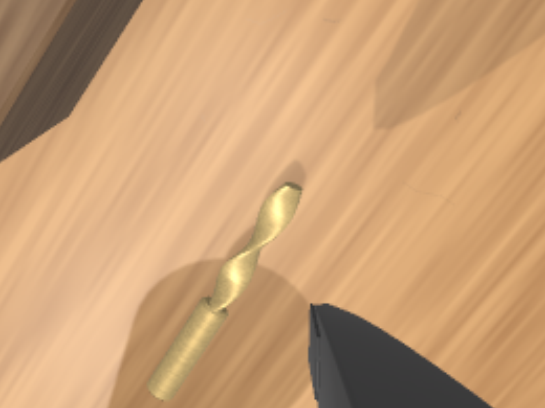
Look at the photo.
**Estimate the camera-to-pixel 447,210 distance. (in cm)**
24.7 centimeters

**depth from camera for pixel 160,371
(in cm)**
25.5 centimeters

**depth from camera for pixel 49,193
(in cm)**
24.4 centimeters

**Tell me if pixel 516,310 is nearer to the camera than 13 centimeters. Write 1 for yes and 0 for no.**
0

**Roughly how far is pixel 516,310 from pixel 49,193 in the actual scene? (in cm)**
17.2 centimeters

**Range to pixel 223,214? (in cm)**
24.7 centimeters

